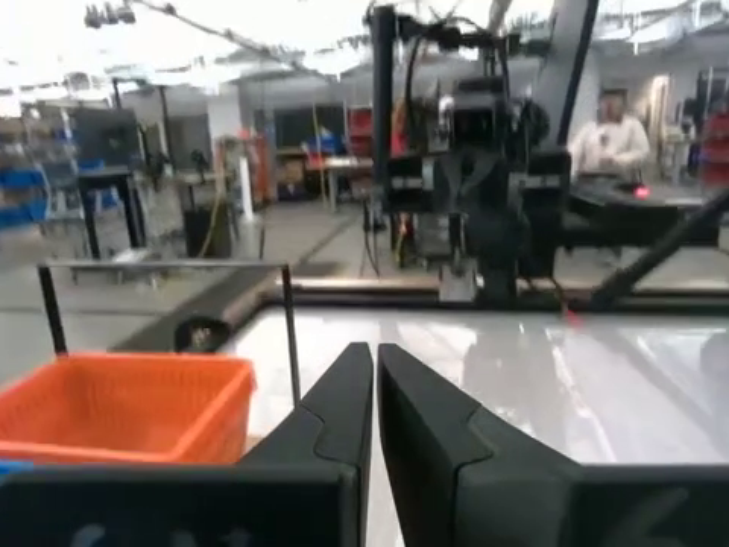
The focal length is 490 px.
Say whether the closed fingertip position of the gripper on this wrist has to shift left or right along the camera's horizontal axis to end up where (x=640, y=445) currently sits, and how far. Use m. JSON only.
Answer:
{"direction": "right", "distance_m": 0.224}

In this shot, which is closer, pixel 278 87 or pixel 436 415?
pixel 436 415

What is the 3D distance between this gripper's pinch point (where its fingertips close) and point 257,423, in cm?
39.2

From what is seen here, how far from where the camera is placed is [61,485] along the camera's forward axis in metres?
0.032

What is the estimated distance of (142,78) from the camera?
13.592 ft

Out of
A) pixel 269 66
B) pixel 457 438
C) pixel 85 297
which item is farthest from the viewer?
pixel 269 66

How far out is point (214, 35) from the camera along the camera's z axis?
162.01 inches

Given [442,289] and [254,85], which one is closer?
[442,289]

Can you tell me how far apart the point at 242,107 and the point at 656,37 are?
324.3 centimetres

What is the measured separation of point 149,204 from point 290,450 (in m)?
4.363

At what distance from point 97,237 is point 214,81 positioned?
5.541 feet

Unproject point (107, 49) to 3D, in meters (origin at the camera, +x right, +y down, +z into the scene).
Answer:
(-2.210, -1.923, 4.053)

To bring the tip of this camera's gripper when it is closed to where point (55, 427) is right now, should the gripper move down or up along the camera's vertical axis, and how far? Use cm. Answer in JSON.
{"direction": "down", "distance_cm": 8.7}

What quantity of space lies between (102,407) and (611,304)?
2.107ft

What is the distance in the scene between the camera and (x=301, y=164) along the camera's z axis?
4506mm

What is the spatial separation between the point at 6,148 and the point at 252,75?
2.235 m

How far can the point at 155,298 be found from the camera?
3373mm

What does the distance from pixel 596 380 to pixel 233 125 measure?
4.345m

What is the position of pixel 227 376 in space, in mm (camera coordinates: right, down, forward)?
(-95, 71, 333)

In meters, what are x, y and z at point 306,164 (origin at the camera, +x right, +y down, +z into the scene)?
(-0.546, -0.997, 4.504)

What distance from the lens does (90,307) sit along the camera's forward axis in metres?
3.257

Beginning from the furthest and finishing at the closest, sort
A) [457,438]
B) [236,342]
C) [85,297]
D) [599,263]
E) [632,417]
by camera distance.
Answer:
[85,297], [599,263], [236,342], [632,417], [457,438]

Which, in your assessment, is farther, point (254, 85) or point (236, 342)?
point (254, 85)

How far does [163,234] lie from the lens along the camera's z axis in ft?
13.176

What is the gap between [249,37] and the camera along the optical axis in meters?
4.143

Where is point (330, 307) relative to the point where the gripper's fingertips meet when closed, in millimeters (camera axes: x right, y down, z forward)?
(-58, 34, 667)

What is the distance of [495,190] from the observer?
1.624 ft
